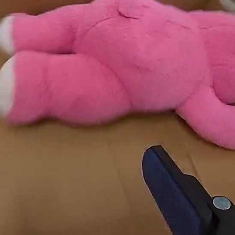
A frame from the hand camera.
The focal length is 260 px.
Is the distance from the camera to the open cardboard box at (x=48, y=205) greater than the distance to the surface at (x=201, y=165)?
1) No 2) Yes
=> 1)
Is the distance from the camera to the surface at (x=196, y=96) greater than the distance to the surface at (x=94, y=219)?
1) No 2) Yes
=> 2)
Is the distance from the camera to the surface at (x=180, y=103) greater than the distance to the pink plush bear at (x=133, y=60)?
1) No 2) Yes
=> 2)
Along the viewing direction, how far away is the surface at (x=114, y=164)?
1) 55.8 centimetres 2) 28.1 centimetres
=> 2)
Length of the straight line joining the open cardboard box at (x=48, y=205) and the surface at (x=89, y=123)?
1) 2.0 centimetres 2) 9.5 centimetres 3) 4.4 centimetres
=> 2)
From this vantage point, how far off is the surface at (x=89, y=123)?
1) 27.6 centimetres 2) 53.8 centimetres
=> 1)
Give me the depth of the surface at (x=29, y=40).
1) 77.1 centimetres 2) 25.7 centimetres 3) 37.1 centimetres 4) 53.5 centimetres
=> 2)
